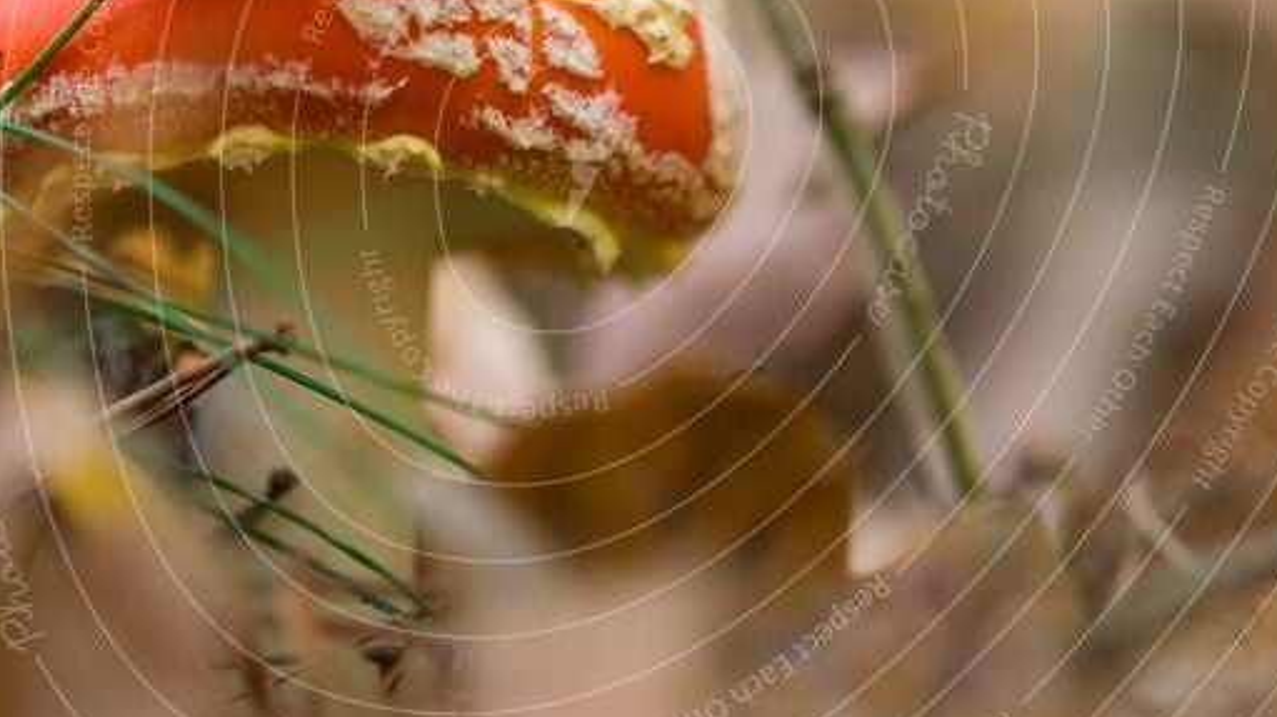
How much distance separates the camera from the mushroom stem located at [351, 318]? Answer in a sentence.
From the viewpoint of this photo, the mushroom stem located at [351, 318] is 22.6 centimetres away.

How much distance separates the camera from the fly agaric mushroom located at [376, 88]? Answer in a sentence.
From the viewpoint of this photo, the fly agaric mushroom located at [376, 88] is 20.1 centimetres away.

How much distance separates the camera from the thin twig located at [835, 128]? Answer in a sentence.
From the viewpoint of this photo, the thin twig located at [835, 128] is 24.0 centimetres away.

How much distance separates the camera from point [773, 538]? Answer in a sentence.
From the viewpoint of this photo, point [773, 538] is 23.4 centimetres away.

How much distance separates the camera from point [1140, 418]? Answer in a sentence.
From the viewpoint of this photo, point [1140, 418] is 23.9 centimetres away.

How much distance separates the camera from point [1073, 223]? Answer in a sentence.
From the viewpoint of this photo, point [1073, 223] is 25.0 centimetres away.

